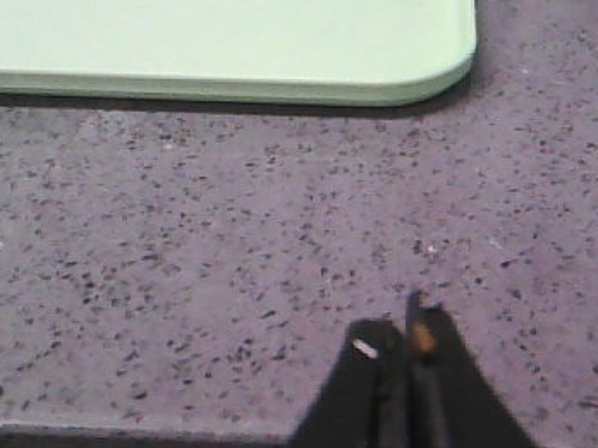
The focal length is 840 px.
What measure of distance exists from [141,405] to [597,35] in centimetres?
22.9

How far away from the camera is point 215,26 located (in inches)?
13.23

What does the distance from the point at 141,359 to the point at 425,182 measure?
0.10 meters

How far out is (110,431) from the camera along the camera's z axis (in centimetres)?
18.6

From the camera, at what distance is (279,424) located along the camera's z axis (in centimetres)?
18.4

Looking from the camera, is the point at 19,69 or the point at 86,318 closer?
the point at 86,318

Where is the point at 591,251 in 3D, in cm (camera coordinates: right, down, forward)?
(7.8, 0.8, 22.1)

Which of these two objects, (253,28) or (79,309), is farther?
(253,28)

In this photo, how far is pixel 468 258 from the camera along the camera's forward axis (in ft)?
0.73

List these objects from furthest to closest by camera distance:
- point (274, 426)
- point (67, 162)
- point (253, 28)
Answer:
1. point (253, 28)
2. point (67, 162)
3. point (274, 426)

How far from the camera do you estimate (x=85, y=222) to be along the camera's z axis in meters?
0.24

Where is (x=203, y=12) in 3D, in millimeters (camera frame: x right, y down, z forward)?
(-39, -87, 347)

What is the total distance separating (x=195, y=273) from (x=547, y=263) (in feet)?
0.30

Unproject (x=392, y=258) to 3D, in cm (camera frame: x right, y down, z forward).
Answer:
(2.5, 0.9, 22.3)

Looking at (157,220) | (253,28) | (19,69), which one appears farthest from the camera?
(253,28)

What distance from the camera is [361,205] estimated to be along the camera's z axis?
0.24m

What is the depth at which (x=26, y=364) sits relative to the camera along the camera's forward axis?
0.20 m

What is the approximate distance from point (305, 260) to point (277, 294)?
0.046 ft

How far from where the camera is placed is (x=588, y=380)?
18.7 cm

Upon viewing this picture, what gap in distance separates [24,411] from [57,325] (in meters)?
0.03

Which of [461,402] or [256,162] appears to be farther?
[256,162]

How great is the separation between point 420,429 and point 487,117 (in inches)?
7.91

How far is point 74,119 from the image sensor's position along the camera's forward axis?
0.948ft
